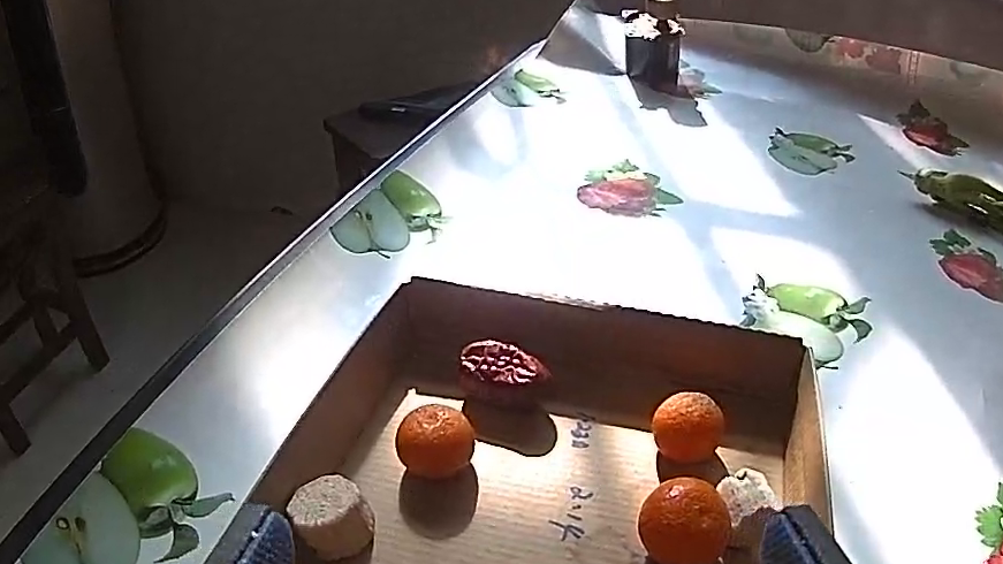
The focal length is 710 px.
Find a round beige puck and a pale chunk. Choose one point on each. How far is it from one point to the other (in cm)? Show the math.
Round beige puck: pixel (332, 532), depth ≈ 25.3 cm
Pale chunk: pixel (746, 507), depth ≈ 26.2 cm
Gap across the image ≈ 16.0 cm
Depth gap = 26.2 − 25.3 = 0.9 cm
Straight-line distance = √(gap across the image² + depth gap²) = √(16.0² + 0.9²) = 16.0 cm
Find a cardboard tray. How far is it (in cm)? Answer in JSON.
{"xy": [808, 454], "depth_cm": 27.7}
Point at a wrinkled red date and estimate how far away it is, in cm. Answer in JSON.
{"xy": [503, 366], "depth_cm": 32.4}
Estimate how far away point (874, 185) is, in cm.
53.0
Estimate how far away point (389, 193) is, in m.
0.46
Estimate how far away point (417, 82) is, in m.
1.57
